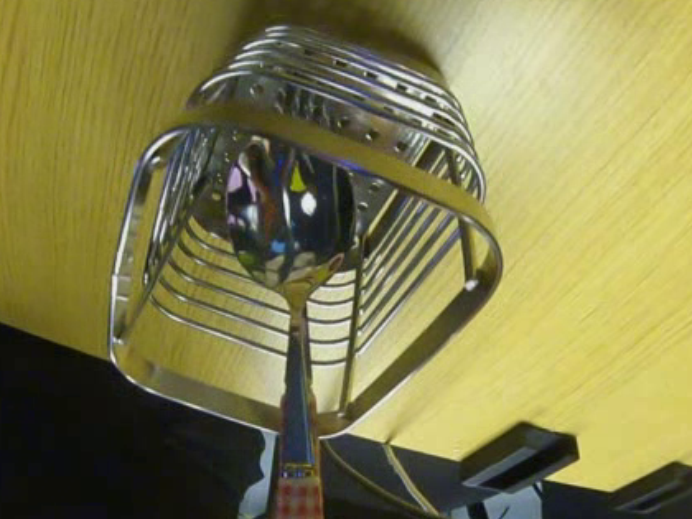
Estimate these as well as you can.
**The spot at <518, 437> or the spot at <584, 5>: which one is farther away from the camera?**
the spot at <518, 437>

**What's the z-distance of the spot at <539, 132> from the camera?**
18.3 centimetres

**Depth reading at the spot at <643, 191>?**
19.2 centimetres

